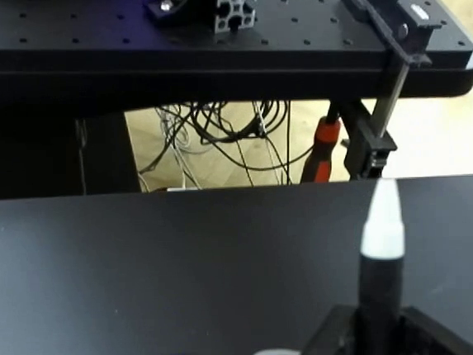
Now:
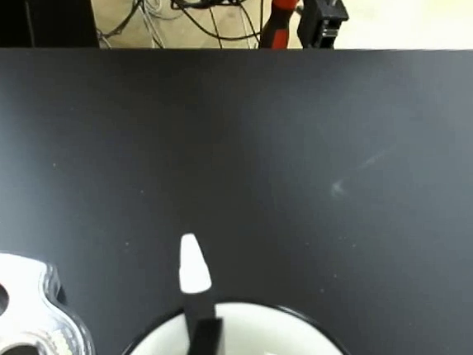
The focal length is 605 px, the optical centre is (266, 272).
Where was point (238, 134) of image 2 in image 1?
[300, 268]
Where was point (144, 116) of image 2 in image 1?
[203, 256]
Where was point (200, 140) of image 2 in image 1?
[261, 277]
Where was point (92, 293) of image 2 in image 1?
out of view
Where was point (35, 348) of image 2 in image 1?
out of view
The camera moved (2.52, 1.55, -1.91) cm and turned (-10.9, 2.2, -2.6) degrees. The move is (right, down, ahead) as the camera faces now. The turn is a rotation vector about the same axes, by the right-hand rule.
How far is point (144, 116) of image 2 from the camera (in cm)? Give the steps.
Match in image 1: (203, 256)
Lens distortion: small
With the camera's turn undone = (203, 256) rotated by (10.9, -2.2, 2.6) degrees = (181, 135)
Shift in x = 181 − 144 = 37 px
Pixels from centre = 181 − 266 = -85 px
Depth = (focal length × move right − pixels from centre × move ahead) / shift = (605 × 2.52 − (-85) × (-1.91)) / 37 = (1524.6 − 162.35) / 37 = 1362.25 / 37 = 36.8 cm
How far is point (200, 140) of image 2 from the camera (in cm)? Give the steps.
Match in image 1: (261, 277)
Lens distortion: small
With the camera's turn undone = (261, 277) rotated by (10.9, -2.2, 2.6) degrees = (240, 160)
Shift in x = 240 − 200 = 40 px
Pixels from centre = 240 − 266 = -26 px
Depth = (focal length × move right − pixels from centre × move ahead) / shift = (605 × 2.52 − (-26) × (-1.91)) / 40 = (1524.6 − 49.66) / 40 = 1474.94 / 40 = 36.9 cm
